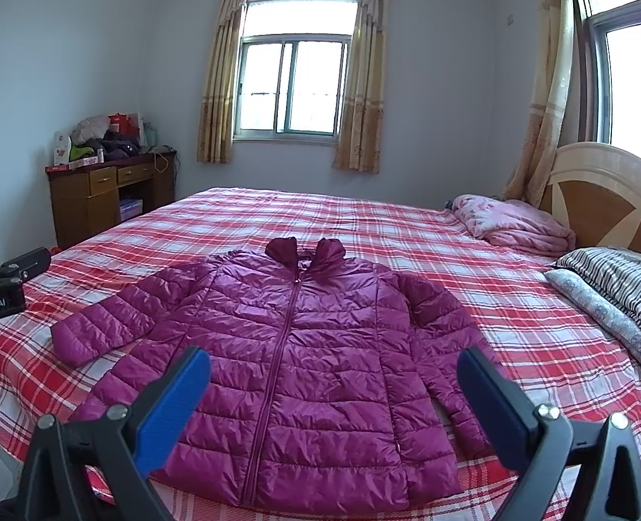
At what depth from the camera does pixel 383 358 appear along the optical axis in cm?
39.9

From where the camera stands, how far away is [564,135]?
103.3 cm

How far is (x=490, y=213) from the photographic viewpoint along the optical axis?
43.81 inches

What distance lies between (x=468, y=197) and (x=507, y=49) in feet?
5.185

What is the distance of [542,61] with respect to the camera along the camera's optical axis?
96.8 centimetres

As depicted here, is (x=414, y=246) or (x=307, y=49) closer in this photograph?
(x=414, y=246)

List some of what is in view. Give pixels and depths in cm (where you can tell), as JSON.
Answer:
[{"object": "wooden headboard", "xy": [631, 204]}, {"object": "folded pink blanket", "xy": [514, 223], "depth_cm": 103.4}]

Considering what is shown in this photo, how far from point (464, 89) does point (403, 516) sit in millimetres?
2661

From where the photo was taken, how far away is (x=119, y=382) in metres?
0.297

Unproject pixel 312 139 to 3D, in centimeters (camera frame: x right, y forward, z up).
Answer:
(-6.7, 232.3, 100.0)

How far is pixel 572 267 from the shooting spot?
671 mm

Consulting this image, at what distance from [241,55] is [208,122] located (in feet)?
2.356

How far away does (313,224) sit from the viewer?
42.94 inches

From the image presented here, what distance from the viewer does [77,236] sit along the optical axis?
63.66 inches

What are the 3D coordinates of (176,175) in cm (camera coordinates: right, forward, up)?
(-138.1, 254.1, 81.7)

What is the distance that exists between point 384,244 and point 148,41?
3.240 metres

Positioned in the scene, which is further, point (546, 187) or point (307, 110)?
point (307, 110)

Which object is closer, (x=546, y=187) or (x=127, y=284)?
(x=127, y=284)
